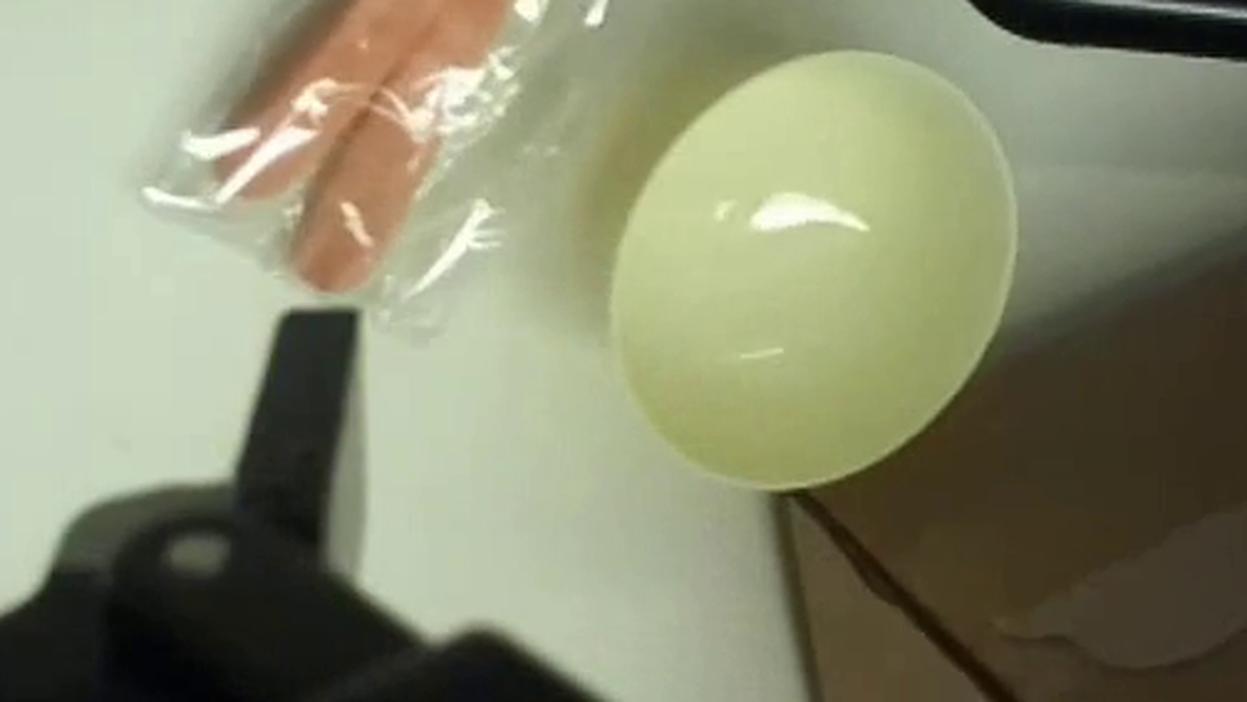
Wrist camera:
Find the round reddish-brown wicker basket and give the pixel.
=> round reddish-brown wicker basket not visible
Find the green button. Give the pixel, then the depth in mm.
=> no green button in this image
Does this frame include the white bowl? Yes or no?
=> yes
